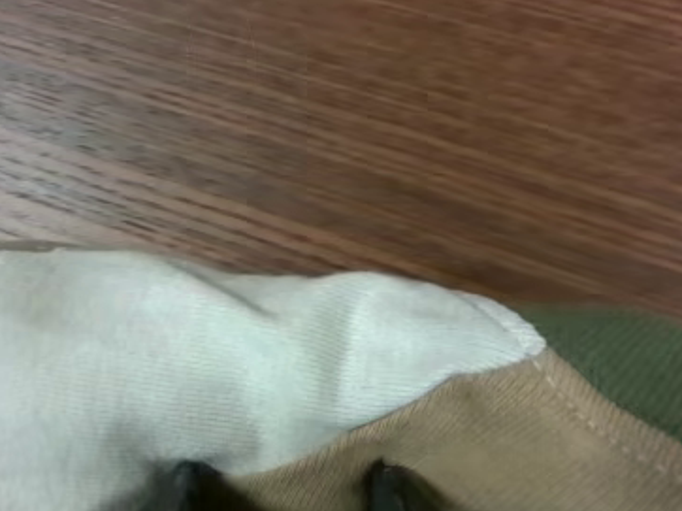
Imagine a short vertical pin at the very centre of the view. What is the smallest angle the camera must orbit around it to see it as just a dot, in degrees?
12

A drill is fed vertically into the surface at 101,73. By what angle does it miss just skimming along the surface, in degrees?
90

